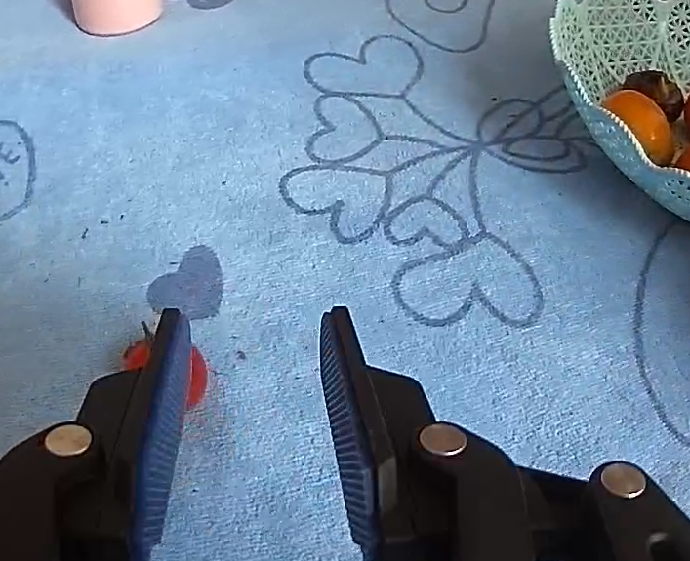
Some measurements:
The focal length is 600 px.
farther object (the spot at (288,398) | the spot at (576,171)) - The spot at (576,171).
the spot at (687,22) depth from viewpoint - 33.3 centimetres.
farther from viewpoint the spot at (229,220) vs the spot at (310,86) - The spot at (310,86).
